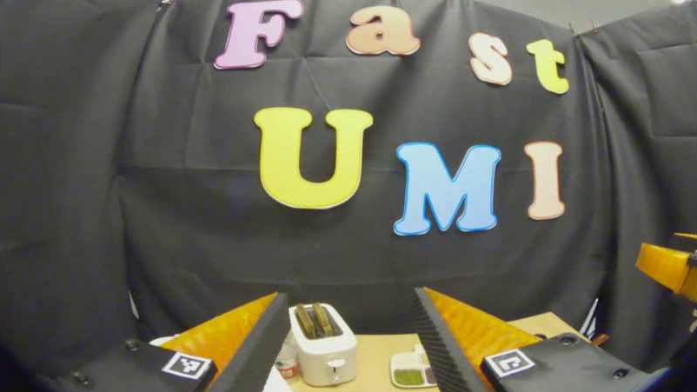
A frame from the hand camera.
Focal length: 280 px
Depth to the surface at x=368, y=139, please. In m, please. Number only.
0.838

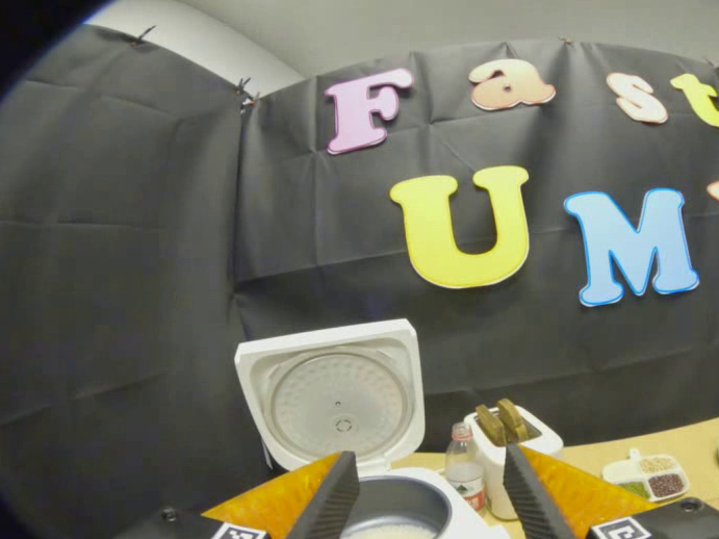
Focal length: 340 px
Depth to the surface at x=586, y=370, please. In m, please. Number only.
0.657

